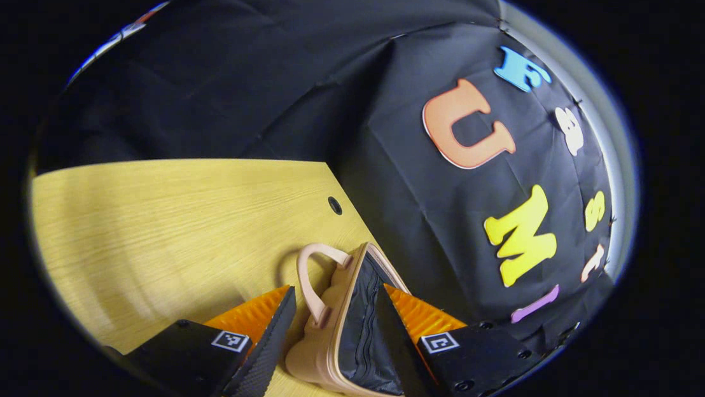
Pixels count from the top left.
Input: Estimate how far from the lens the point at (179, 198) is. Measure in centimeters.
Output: 12.9
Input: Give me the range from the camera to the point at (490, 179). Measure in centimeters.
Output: 51.0
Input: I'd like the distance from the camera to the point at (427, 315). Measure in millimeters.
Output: 90
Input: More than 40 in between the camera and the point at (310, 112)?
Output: no
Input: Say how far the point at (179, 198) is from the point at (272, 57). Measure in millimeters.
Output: 453
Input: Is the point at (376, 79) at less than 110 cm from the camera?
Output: yes
